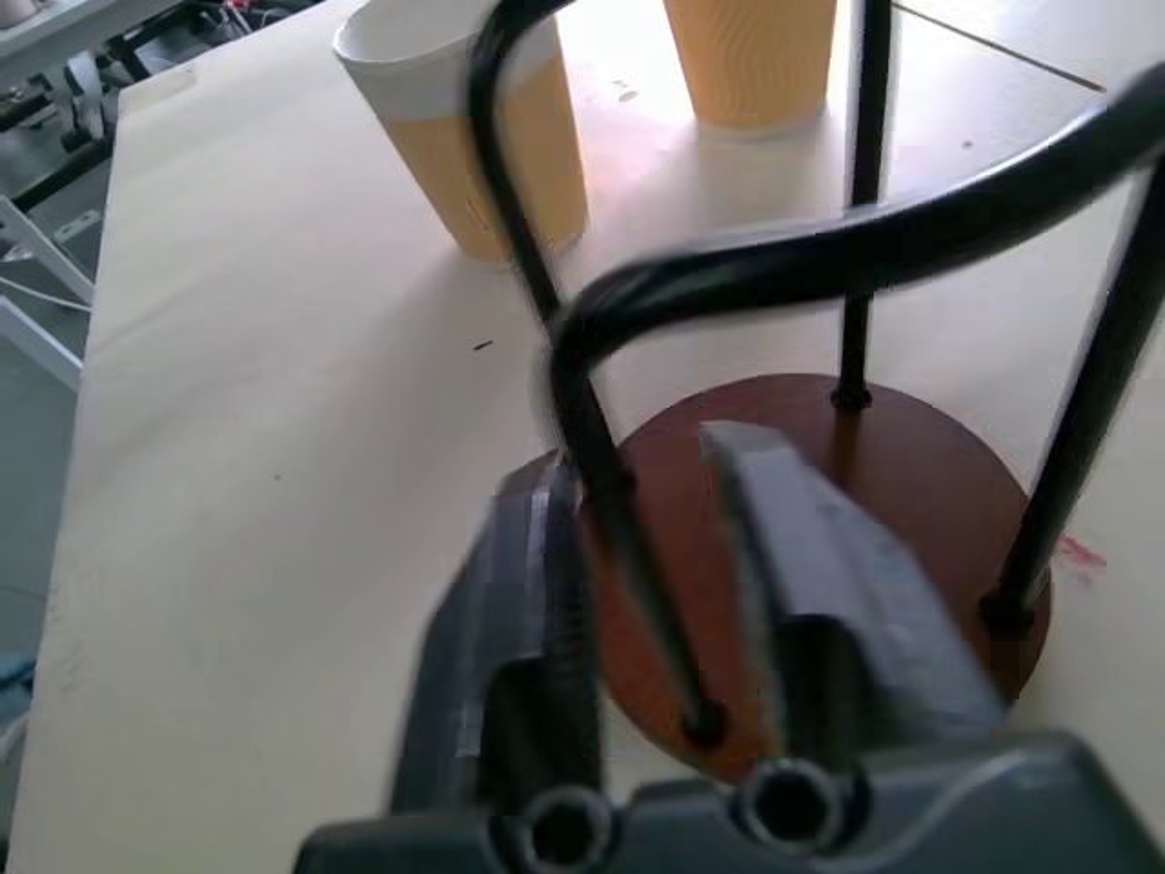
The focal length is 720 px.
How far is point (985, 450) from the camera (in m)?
0.17
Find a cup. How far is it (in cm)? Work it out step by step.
Position in the image: (754, 55)
Endpoints: (683, 65), (827, 65)
Size in pixels = 827 − 683 = 144 px
Physical size ≈ 5.3 cm
Distance from the camera = focal length × physical size ÷ size in pixels = 720 × 5.3 ÷ 144 = 26.5 cm
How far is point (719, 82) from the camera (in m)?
0.27
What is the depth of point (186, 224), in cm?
35.7
